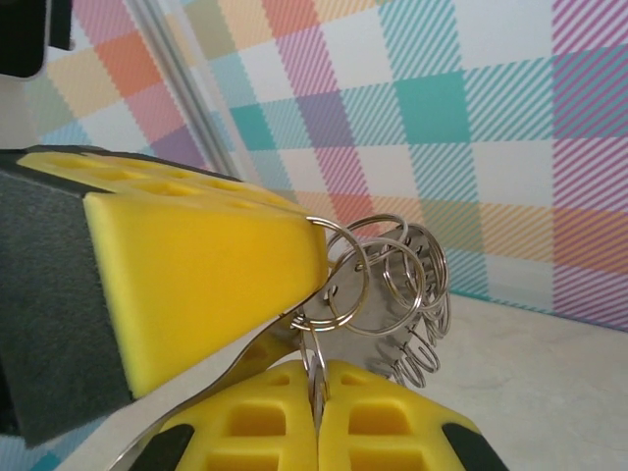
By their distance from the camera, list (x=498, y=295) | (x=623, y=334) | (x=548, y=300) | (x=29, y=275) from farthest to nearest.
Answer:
(x=498, y=295) → (x=548, y=300) → (x=623, y=334) → (x=29, y=275)

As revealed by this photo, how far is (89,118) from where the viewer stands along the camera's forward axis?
63.5 centimetres

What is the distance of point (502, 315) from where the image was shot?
559mm

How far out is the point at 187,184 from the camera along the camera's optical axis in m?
0.08

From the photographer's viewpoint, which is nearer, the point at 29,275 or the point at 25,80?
the point at 29,275

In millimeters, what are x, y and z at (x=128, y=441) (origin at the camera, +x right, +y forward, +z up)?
(-283, 595, -318)

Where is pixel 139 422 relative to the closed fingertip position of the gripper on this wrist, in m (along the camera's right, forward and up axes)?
(-0.275, 0.525, -0.265)

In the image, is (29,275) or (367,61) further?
(367,61)

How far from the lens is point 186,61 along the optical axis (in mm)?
712

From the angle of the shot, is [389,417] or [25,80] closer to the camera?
[389,417]

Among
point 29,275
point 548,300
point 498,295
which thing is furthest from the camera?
point 498,295

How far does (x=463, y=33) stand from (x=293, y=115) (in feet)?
0.96

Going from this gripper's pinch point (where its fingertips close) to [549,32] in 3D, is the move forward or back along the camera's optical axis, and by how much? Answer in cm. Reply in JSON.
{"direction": "forward", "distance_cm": 27.1}

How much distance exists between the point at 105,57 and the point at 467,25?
56.7 centimetres

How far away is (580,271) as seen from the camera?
486mm

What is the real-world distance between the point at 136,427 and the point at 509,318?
0.60 m

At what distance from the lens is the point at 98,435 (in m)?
0.63

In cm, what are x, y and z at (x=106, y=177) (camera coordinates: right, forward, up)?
(-4.0, 7.6, 1.2)

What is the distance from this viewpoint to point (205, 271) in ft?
0.21

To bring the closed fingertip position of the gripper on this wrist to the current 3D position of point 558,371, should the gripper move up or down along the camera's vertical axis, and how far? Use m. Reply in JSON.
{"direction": "down", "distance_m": 0.129}

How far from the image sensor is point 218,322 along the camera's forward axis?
0.07 meters

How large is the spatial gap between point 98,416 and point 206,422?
20 millimetres

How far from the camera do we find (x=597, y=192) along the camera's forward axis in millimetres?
420

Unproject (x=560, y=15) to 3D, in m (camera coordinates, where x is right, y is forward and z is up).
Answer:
(0.231, 0.351, 0.204)

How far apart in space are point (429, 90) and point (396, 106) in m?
0.05

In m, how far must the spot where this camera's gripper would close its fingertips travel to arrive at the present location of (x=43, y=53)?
0.11

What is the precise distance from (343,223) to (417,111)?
271 mm
